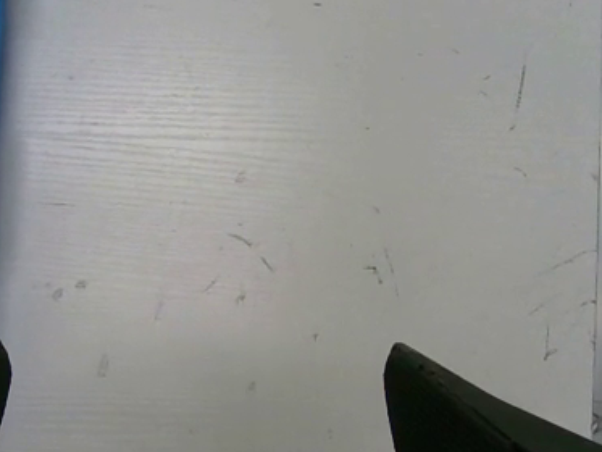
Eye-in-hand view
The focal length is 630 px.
### Which lies at the greater depth: the point at [47, 54] or the point at [556, 2]?
the point at [556, 2]

### The point at [559, 226]: less than 0.7 m from camera? Yes or no?
yes

### In this picture, how far from the camera is the point at [339, 91]?
0.421 m

